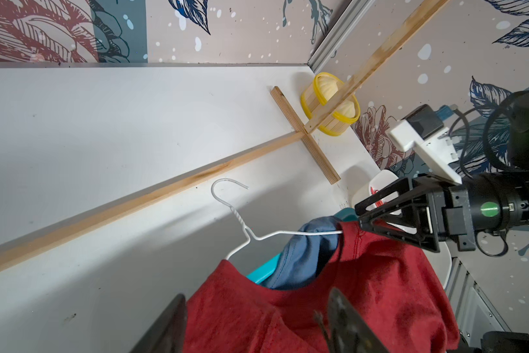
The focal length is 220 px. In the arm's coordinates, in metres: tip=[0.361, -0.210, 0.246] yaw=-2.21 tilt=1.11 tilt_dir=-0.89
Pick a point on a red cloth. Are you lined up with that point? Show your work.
Red cloth: at (252, 328)
Where the gripper would land if it went straight down: (192, 315)
Error right in the picture ~ 0.044 m
Error up in the picture ~ -0.009 m
Picture right, in the arm's axes = (cos(yaw), sin(yaw)) = (cos(-2.21), sin(-2.21)) = (-0.597, -0.803)
Picture up, in the arm's axes = (-sin(yaw), cos(yaw)) = (0.803, -0.597)
Move = error right * picture right + error up * picture up = 0.044 * (-0.597, -0.803) + (-0.009) * (0.803, -0.597) = (-0.033, -0.030) m
Goal = tip + move = (0.361, -0.210) + (-0.033, -0.030) = (0.328, -0.240) m
Length of the move = sqrt((-0.033)**2 + (-0.030)**2) = 0.045 m
Lined up (within 0.02 m)? 0.045 >= 0.02, so no
